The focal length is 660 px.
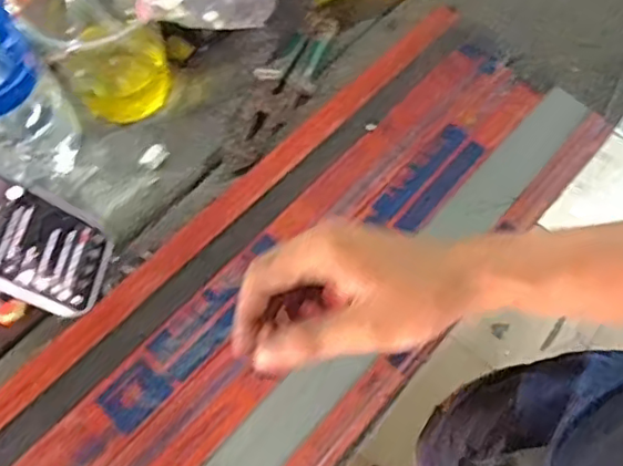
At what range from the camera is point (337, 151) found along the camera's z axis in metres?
0.600

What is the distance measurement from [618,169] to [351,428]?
157.9 centimetres

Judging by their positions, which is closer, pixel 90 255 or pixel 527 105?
pixel 90 255

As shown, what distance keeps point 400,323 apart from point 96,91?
0.384 meters

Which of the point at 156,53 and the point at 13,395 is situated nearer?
the point at 13,395

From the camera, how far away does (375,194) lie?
59.2 cm

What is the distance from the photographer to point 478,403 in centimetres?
72.4

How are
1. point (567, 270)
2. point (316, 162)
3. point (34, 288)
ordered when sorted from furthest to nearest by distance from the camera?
1. point (316, 162)
2. point (34, 288)
3. point (567, 270)

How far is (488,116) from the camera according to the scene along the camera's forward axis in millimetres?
619

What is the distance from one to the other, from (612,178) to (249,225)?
59.43 inches

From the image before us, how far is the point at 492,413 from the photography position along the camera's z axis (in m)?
0.683

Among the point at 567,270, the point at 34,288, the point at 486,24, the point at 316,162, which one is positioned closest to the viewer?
the point at 567,270

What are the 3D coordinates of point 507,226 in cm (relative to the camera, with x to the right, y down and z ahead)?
(17.4, -0.6, 57.7)

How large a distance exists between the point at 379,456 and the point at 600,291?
106.4 centimetres

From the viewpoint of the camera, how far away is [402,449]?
135.3 centimetres

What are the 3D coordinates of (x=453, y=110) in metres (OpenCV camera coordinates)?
(0.137, -0.118, 0.618)

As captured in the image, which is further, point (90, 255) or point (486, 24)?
point (486, 24)

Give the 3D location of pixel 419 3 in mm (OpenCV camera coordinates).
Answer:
(119, -252, 702)

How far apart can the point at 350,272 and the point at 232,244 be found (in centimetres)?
20.7

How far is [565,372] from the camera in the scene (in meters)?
0.599

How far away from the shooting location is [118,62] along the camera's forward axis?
24.07 inches

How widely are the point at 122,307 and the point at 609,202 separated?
1.529 metres

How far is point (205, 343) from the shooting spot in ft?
1.706
